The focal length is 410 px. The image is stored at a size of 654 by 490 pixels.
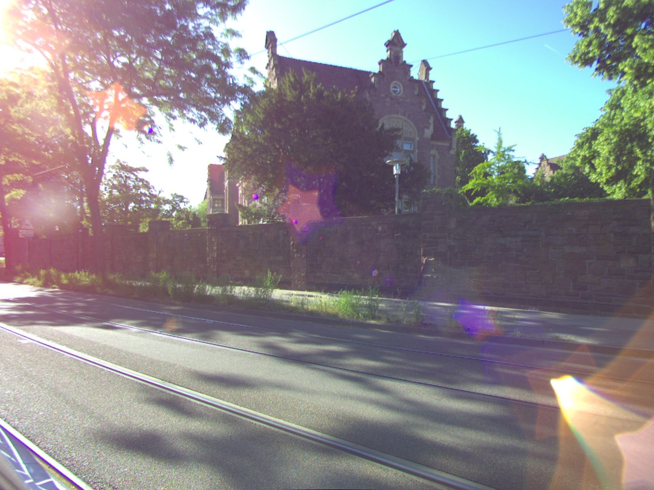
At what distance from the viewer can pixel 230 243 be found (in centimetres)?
1587

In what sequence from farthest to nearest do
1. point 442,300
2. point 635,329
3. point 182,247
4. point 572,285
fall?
point 182,247, point 442,300, point 572,285, point 635,329

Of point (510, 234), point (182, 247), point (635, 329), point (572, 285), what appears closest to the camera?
point (635, 329)

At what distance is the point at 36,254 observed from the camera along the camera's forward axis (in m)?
30.4

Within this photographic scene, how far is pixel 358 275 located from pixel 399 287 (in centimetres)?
136

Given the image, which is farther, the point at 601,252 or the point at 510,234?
the point at 510,234

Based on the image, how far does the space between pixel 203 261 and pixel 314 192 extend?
6.64 metres

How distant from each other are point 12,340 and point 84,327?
1.47 m

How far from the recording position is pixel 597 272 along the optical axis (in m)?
8.21

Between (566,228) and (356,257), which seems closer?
(566,228)

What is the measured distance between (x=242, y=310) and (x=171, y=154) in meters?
12.9

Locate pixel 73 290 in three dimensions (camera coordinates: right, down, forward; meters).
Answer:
(-9.96, 1.76, 16.23)

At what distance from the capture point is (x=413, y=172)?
19415mm

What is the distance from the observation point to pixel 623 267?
7.93m

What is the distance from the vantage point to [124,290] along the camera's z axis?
14.0m

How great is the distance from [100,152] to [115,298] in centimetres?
517

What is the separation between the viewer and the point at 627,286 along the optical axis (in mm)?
7866

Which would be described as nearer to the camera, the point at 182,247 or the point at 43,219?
the point at 182,247

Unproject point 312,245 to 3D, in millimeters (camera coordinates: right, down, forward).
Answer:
(-470, 21, 13172)

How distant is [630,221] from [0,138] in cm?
2616

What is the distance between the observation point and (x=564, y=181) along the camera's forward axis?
6940 cm

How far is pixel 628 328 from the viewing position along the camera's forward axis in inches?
267

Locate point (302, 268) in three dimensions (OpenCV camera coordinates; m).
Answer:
(-0.79, 0.73, 13.34)
